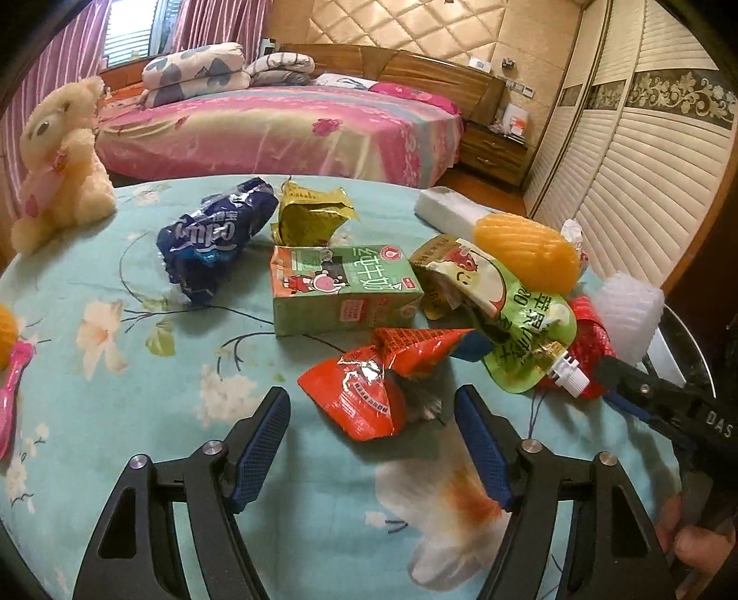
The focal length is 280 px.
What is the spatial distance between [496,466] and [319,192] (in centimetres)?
20.5

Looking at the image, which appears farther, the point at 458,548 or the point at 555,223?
the point at 555,223

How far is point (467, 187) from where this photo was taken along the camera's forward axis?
161.9cm

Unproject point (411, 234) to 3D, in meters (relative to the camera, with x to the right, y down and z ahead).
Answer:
(0.036, -0.079, 0.267)

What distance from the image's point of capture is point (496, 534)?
0.109 metres

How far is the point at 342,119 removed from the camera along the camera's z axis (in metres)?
0.540

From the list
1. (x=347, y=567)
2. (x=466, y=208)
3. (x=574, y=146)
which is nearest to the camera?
(x=347, y=567)

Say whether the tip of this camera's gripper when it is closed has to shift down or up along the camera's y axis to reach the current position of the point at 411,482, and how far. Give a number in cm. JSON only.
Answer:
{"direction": "down", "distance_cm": 4.3}

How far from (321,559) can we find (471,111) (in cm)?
231.6

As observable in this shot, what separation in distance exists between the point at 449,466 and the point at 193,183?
383mm

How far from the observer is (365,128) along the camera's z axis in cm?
53.9

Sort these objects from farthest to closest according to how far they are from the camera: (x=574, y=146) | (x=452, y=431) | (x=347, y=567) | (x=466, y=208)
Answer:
(x=574, y=146)
(x=466, y=208)
(x=452, y=431)
(x=347, y=567)

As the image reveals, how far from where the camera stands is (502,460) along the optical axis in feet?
0.233

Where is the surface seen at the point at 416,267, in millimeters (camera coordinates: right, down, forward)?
(28, -33, 186)

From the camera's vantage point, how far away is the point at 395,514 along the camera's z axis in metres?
0.112

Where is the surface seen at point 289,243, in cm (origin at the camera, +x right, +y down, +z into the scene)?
(-6.1, -5.5, 20.3)

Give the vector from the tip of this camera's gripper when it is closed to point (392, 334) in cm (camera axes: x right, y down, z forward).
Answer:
(1.0, -2.7, 1.3)

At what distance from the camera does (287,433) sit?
129mm

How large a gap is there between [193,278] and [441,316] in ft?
0.531

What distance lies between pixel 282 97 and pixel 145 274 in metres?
0.930

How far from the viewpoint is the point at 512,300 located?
0.559 ft

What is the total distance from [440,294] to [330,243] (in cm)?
10.3

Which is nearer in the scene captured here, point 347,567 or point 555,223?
point 347,567

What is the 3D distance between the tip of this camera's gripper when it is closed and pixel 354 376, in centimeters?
1.2

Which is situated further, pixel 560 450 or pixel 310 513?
pixel 560 450

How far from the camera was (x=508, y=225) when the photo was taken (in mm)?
195

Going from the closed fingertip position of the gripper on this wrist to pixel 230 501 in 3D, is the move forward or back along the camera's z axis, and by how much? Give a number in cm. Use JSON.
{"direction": "back", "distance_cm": 7.2}
